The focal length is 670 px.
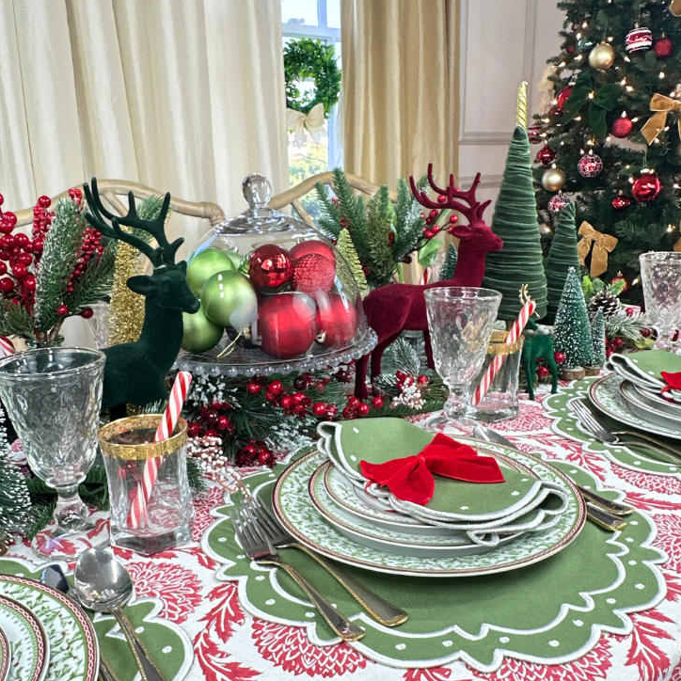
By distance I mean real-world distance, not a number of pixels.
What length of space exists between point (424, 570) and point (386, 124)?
3081 millimetres

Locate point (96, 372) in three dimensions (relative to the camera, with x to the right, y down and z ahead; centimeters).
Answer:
(-23, 3, 64)

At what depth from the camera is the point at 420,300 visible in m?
1.08

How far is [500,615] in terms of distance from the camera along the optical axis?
519 millimetres

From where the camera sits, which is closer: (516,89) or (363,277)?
(363,277)

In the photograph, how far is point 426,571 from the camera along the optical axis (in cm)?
55

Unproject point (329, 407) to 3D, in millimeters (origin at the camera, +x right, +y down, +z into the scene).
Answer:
(-14, 88, 863)

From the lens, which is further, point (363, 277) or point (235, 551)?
point (363, 277)

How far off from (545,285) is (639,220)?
66.3 inches

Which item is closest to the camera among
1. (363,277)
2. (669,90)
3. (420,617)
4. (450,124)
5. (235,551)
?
(420,617)

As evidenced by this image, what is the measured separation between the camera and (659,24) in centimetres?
265

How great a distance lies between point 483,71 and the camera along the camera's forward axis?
3904 millimetres

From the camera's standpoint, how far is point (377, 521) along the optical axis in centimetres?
60

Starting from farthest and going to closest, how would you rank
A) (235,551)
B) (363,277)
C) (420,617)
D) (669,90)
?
1. (669,90)
2. (363,277)
3. (235,551)
4. (420,617)

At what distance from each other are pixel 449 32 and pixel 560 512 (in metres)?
3.39

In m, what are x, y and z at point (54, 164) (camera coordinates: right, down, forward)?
(-1.04, -0.64, 2.46)

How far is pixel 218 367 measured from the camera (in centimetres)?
85

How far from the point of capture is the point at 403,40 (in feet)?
11.1

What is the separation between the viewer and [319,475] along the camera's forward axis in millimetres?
712

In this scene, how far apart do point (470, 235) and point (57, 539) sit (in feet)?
2.38

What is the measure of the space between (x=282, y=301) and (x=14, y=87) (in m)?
1.97

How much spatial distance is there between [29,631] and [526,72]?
425cm
